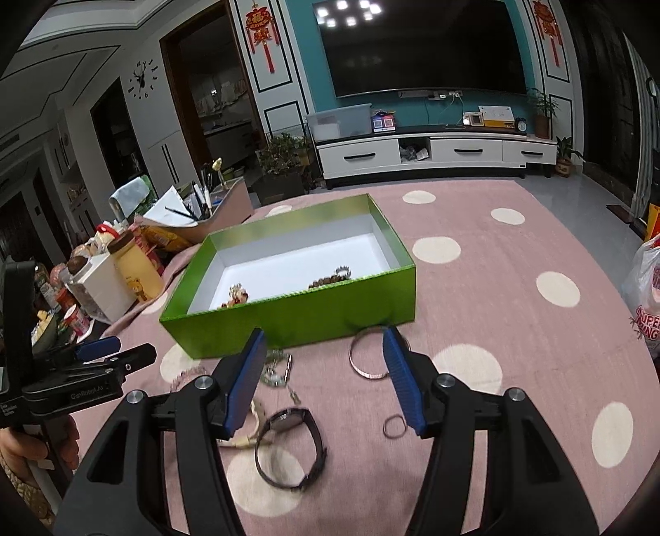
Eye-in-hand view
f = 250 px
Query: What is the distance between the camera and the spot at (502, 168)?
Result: 1.54 m
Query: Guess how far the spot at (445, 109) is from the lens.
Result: 1.61 m
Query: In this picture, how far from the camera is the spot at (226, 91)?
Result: 3.15 m
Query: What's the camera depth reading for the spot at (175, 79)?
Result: 1.73 m
